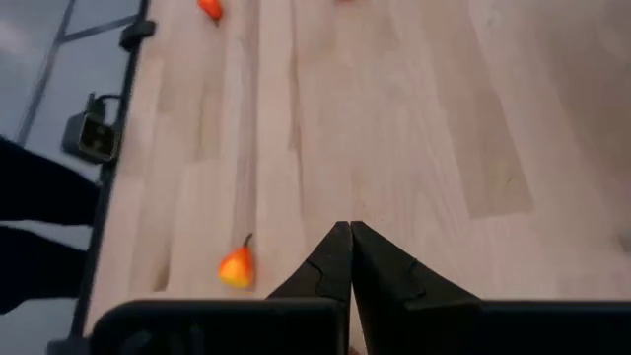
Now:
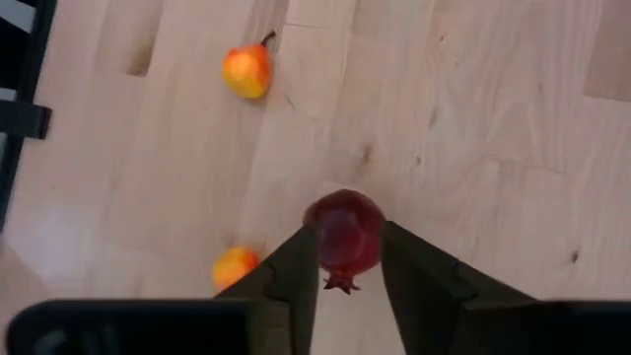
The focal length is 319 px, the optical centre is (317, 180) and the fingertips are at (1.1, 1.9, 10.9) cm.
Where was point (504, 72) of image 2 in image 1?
[413, 216]
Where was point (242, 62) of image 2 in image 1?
[232, 266]
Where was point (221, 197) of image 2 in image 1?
out of view
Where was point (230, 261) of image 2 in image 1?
out of view
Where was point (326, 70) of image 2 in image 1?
[293, 250]
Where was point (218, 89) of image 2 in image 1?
[219, 288]
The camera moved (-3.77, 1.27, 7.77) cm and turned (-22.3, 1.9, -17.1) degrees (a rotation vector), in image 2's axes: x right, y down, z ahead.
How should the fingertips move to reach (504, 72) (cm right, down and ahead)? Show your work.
Same point in image 1: (413, 216)
Lens distortion: small
Corrected for the turn = (413, 216) rotated by (22.3, -1.9, 17.1) degrees = (407, 117)
Shift in x = 407 - 504 = -97 px
Pixels from centre = 407 - 317 = 90 px
Depth = (focal length * move right - pixels from centre * move ahead) / shift = (319 * (-3.77) - 90 * 7.77) / (-97) = (-1202.63 - 699.3) / (-97) = -1901.93 / (-97) = 19.6 cm
Right of the camera = (x - centre x) * depth / focal length = (504 - 317) * 19.6 / 319 = 11.5 cm
Down from the camera = (y - centre y) * depth / focal length = (72 - 180) * 19.6 / 319 = -6.6 cm
Offset = (right, down, depth) - fingertips = (11.5, -6.6, 19.6) - (1.1, 1.9, 10.9) = (10.4, -8.5, 8.7) cm
If I closed now, would that point be between the fingertips? no
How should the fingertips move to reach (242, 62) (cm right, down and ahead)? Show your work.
Same point in image 1: (232, 266)
Lens distortion: small
Corrected for the turn = (232, 266) rotated by (22.3, -1.9, 17.1) degrees = (219, 111)
Shift in y = 111 - 62 = 49 px
Pixels from centre = 111 - 180 = -69 px
Depth = (focal length * move down - pixels from centre * move ahead) / shift = (319 * 1.27 - (-69) * 7.77) / 49 = (405.13 - (-536.13)) / 49 = 941.26 / 49 = 19.2 cm
Right of the camera = (x - centre x) * depth / focal length = (242 - 317) * 19.2 / 319 = -4.5 cm
Down from the camera = (y - centre y) * depth / focal length = (62 - 180) * 19.2 / 319 = -7.1 cm
Offset = (right, down, depth) - fingertips = (-4.5, -7.1, 19.2) - (1.1, 1.9, 10.9) = (-5.6, -9.0, 8.3) cm
If I closed now, would that point be between the fingertips? no
